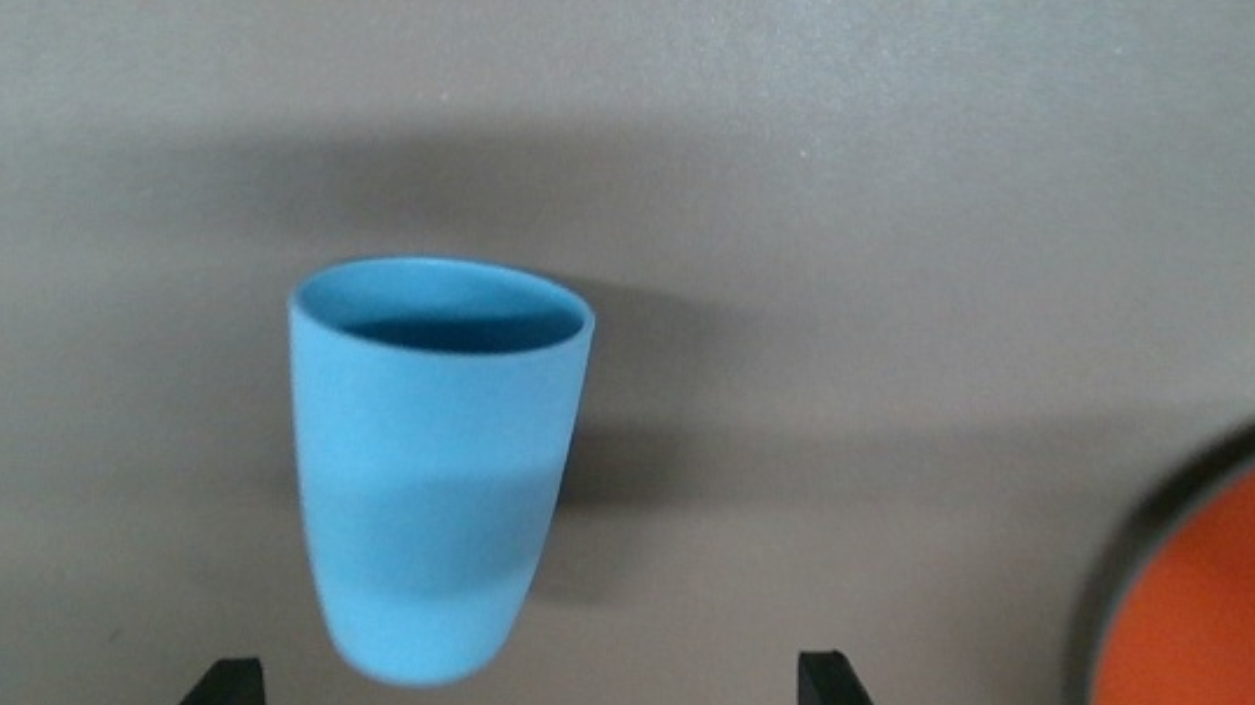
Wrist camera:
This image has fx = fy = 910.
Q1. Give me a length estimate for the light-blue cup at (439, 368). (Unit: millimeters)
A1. Approx. 119mm

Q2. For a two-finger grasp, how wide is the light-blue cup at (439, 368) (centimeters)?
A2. Approx. 6.9cm

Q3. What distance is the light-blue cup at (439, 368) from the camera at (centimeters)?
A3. Approx. 20.9cm

